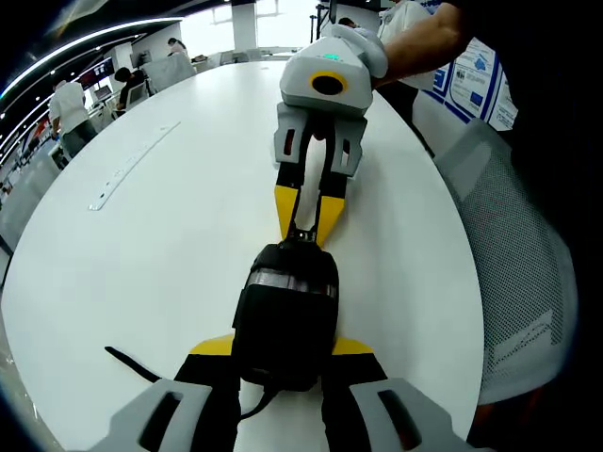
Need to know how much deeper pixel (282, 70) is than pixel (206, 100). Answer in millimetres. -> ~305 mm
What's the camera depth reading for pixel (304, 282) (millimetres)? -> ~82 mm
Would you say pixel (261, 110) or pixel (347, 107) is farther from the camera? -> pixel (261, 110)
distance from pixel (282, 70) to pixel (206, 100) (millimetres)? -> ~595 mm
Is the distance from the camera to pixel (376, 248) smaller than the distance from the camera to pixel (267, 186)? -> yes
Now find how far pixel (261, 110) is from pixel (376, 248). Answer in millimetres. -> ~394 mm
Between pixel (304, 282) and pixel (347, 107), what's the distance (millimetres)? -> ~149 mm
